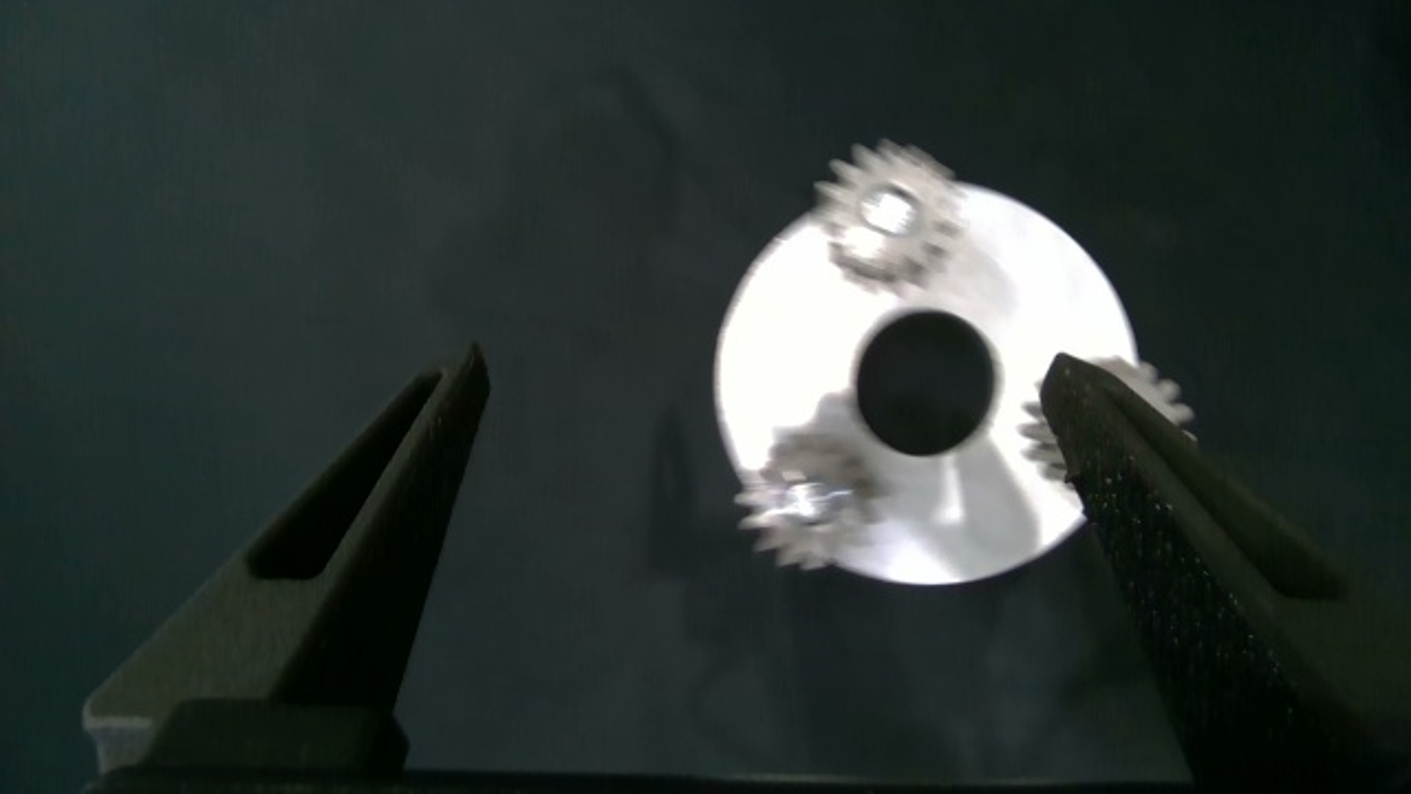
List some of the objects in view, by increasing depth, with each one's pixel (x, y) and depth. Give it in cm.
1. small metal gear: [889, 219], 21.6 cm
2. small metal gear: [812, 497], 21.7 cm
3. silver metal disc: [792, 338], 24.5 cm

